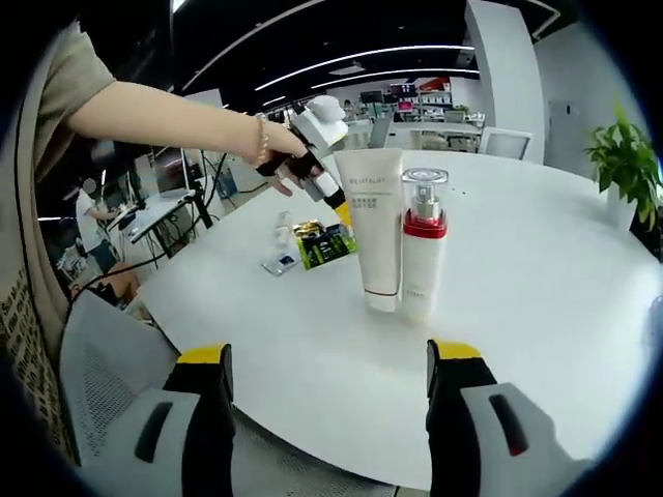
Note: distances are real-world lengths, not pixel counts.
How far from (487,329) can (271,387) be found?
0.818 feet

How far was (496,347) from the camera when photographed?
167 mm

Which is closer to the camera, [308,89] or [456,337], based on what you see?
[456,337]

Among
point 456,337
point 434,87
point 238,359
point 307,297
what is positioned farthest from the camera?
point 434,87

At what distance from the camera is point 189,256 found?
1.659 ft

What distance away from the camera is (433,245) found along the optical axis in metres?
0.165

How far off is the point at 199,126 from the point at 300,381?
309 millimetres

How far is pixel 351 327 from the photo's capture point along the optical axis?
0.806 ft

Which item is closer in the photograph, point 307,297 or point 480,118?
point 307,297

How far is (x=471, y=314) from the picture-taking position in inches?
8.39

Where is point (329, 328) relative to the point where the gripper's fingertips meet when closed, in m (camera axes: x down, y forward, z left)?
(0.041, 0.123, 0.011)

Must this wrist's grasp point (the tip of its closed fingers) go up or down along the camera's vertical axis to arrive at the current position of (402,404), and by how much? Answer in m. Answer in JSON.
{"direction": "down", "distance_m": 0.089}

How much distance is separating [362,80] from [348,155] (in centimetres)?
584.9

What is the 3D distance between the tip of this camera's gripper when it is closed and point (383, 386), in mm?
101

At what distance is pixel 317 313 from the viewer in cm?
27.6

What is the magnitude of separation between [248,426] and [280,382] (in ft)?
0.214

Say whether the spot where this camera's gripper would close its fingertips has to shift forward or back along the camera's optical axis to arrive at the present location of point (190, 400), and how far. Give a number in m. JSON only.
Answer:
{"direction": "back", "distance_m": 0.074}

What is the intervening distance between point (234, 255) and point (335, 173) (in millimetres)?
531

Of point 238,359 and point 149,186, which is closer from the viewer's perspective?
point 238,359

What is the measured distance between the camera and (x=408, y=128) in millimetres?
1955

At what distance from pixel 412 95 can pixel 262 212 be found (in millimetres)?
4752

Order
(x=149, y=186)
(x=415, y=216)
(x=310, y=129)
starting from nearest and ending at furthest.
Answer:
(x=415, y=216)
(x=310, y=129)
(x=149, y=186)

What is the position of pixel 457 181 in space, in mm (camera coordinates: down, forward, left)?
(-198, 547, -379)

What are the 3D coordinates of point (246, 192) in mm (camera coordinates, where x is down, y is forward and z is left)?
(-991, 3554, 1463)

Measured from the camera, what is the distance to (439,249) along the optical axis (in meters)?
0.167

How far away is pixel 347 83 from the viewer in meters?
4.321

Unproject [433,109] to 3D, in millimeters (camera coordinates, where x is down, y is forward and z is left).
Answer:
(-3253, 3909, -2429)
